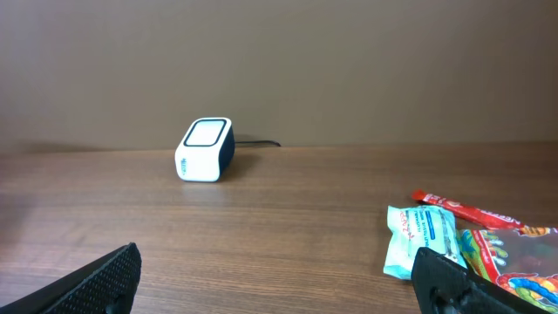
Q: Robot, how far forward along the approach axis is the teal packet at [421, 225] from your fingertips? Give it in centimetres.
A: 19.9
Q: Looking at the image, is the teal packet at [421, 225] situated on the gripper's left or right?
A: right
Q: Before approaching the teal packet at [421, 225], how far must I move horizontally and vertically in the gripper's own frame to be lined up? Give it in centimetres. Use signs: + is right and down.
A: [17.1, 14.2]
